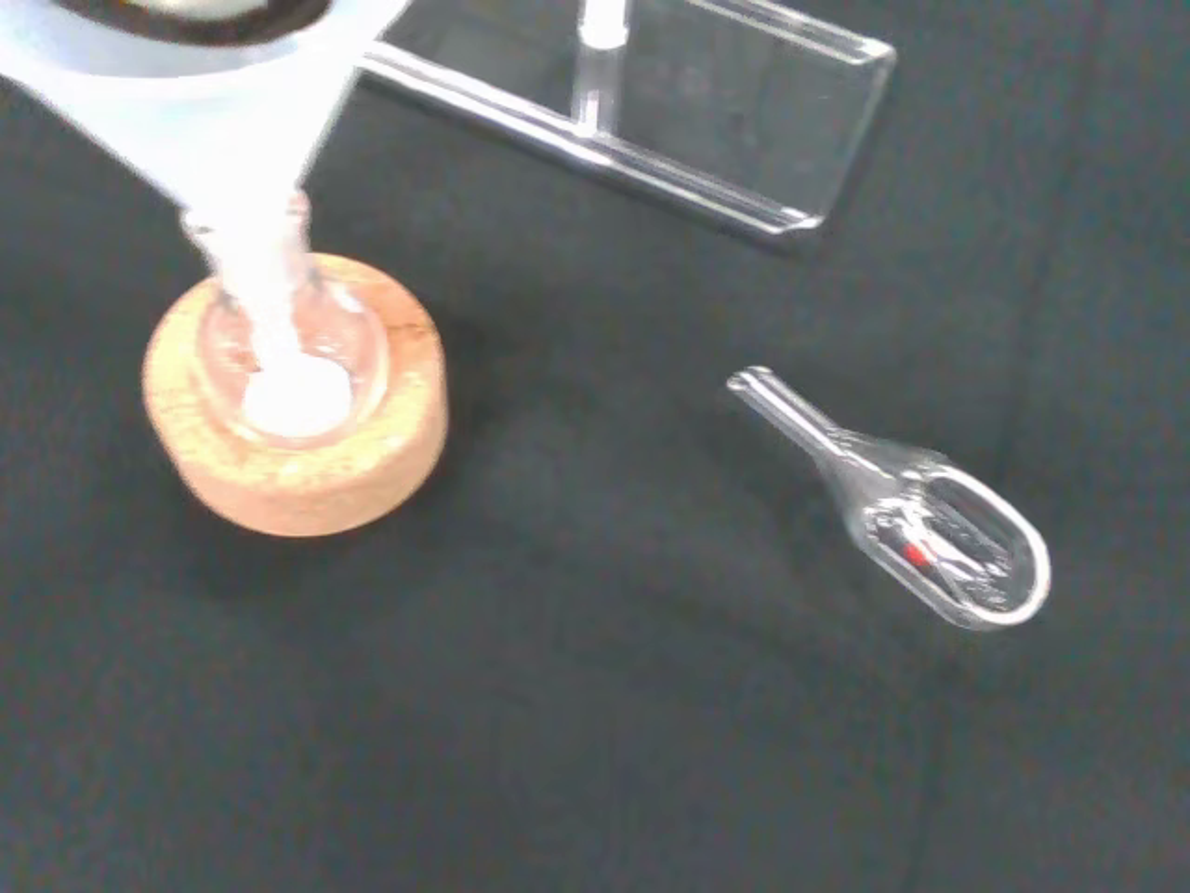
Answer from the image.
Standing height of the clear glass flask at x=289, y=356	10.0 cm.
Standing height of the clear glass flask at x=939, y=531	2.9 cm.
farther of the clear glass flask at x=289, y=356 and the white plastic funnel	The clear glass flask.
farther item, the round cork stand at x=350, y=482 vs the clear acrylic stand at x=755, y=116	The clear acrylic stand.
